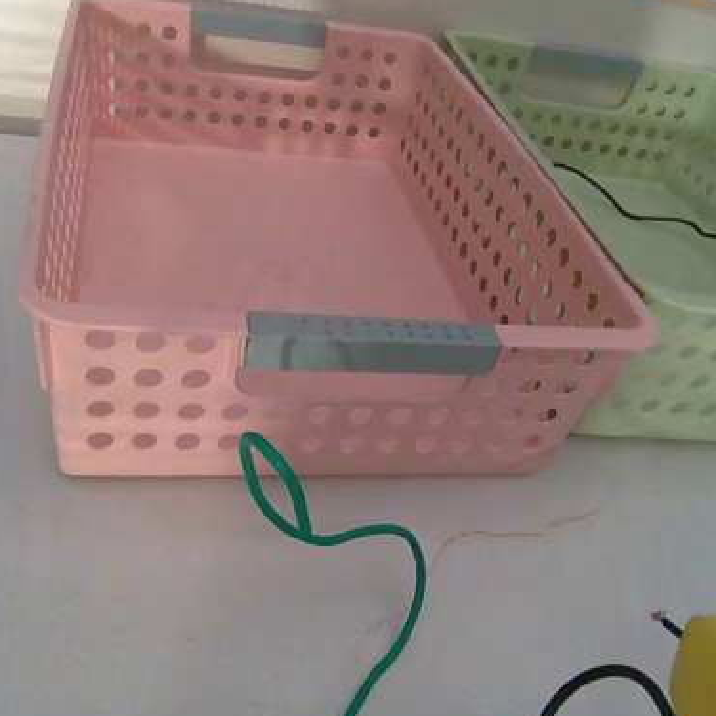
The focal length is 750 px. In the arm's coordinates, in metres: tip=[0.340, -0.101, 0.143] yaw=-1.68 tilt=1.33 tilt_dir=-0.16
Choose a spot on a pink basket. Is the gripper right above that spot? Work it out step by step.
Pink basket: at (329, 262)
Where the gripper would land: below the image
Gap right in the image ≈ 0.037 m
Gap up in the image ≈ 0.292 m
Image right, in the arm's axes = (cos(yaw), sin(yaw)) = (cos(-1.68), sin(-1.68)) = (-0.109, -0.994)
Image up, in the arm's axes = (-sin(yaw), cos(yaw)) = (0.994, -0.109)
Move = gap right × image right + gap up × image up = 0.037 × (-0.109, -0.994) + 0.292 × (0.994, -0.109) = (0.286, -0.069) m
New position = tip + move = (0.340, -0.101) + (0.286, -0.069) = (0.626, -0.170) m
Length of the move = √(0.286² + (-0.069)²) = 0.294 m
Lined up (within 0.02 m)? 0.294 ≥ 0.02, so no
